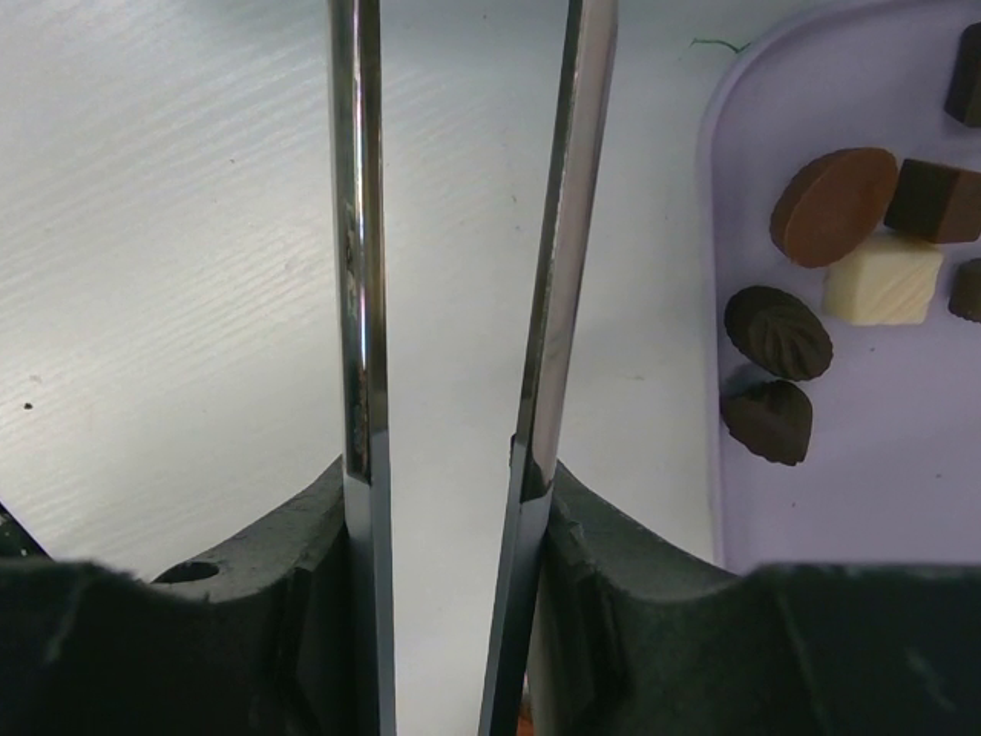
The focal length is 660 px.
Sliding the camera sideways to centre the lilac plastic tray at (x=951, y=474), which way should it move, right or left?
[1] right
[2] left
-> [1] right
If you covered the half of the photo that doesn't show the part of the lilac plastic tray at (x=951, y=474), which half would stay visible, left or right?
[1] left
[2] right
-> [2] right
